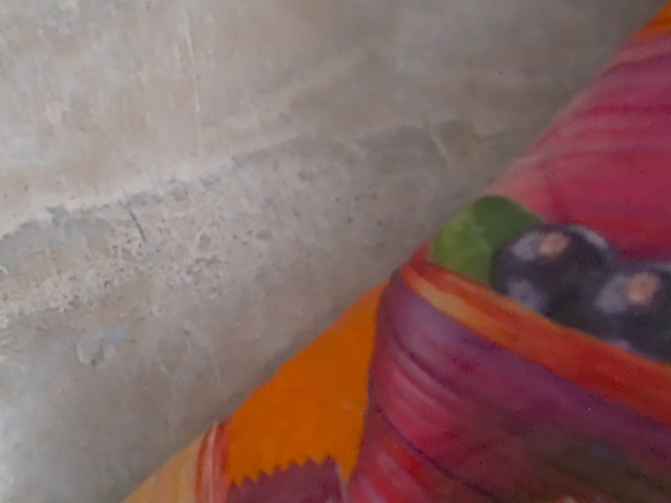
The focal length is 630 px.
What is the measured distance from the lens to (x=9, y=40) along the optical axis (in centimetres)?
8.8

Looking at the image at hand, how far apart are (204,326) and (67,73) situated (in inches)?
1.68

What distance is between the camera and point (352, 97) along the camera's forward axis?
104 millimetres

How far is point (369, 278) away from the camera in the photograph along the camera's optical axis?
0.106 metres

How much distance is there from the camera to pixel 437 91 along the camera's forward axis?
0.352 ft

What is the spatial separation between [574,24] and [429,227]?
0.035 metres

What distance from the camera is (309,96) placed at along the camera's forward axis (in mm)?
102

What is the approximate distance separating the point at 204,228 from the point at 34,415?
0.039 metres

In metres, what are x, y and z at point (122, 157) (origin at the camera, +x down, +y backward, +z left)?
(-0.014, -0.094, 0.033)

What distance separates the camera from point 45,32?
0.090 m

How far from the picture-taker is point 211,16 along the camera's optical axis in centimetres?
9.7

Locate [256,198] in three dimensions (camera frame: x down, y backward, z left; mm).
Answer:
(-7, -100, 13)

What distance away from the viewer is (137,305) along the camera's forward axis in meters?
0.096

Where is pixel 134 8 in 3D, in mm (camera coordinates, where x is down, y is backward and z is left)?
(-35, -93, 31)

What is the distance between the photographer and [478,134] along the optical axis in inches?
4.31

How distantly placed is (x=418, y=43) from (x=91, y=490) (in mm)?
83

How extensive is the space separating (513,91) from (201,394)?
0.065 m
